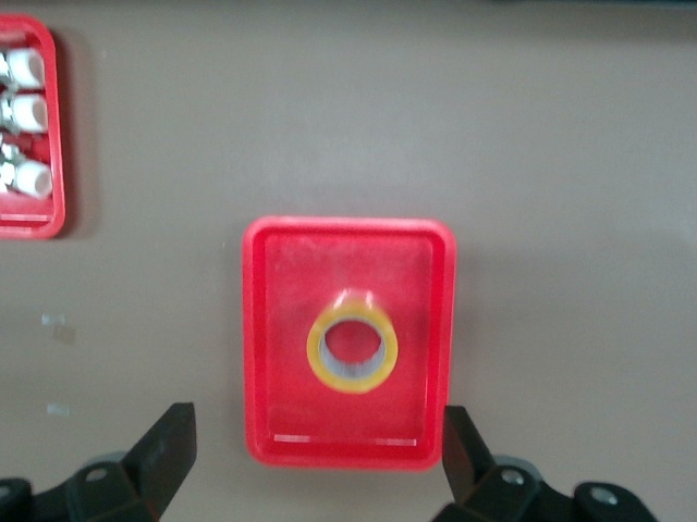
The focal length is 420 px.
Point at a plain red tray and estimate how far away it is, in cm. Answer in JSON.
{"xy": [301, 261], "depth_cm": 55.2}
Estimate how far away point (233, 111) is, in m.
0.531
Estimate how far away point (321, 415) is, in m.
0.581
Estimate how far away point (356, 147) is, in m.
0.532
